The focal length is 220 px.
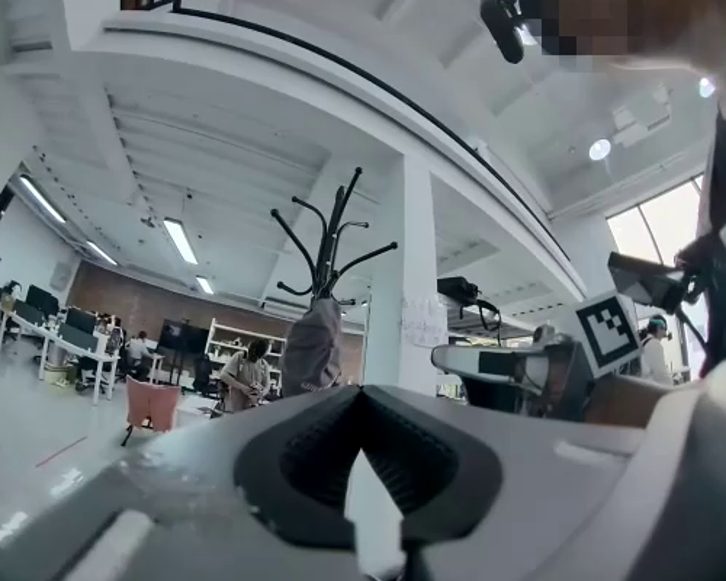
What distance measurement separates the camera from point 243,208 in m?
2.03

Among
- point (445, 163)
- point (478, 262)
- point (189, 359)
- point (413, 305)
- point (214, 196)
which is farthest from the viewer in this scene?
point (189, 359)

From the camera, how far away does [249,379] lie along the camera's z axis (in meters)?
1.90

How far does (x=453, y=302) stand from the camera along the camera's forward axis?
116.3 cm

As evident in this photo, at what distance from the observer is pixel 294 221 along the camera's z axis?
81.95 inches

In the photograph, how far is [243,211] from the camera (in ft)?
6.78

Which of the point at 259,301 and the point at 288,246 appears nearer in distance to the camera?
the point at 288,246

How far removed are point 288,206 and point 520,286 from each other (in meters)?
3.87

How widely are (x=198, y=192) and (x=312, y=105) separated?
1.70m

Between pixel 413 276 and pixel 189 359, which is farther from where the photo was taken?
pixel 189 359

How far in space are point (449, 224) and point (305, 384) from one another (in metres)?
2.08

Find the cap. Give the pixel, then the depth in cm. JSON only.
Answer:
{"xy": [315, 347], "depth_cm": 42.3}

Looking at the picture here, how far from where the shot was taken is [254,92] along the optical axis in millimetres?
775

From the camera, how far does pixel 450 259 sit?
257.6 centimetres

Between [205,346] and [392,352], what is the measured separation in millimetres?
4740

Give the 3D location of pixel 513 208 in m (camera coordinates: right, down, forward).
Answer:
(1.436, -0.753, 1.773)

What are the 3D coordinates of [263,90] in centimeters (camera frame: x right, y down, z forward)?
(-49.1, -98.6, 77.5)

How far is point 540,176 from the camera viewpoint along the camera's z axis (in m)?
3.65
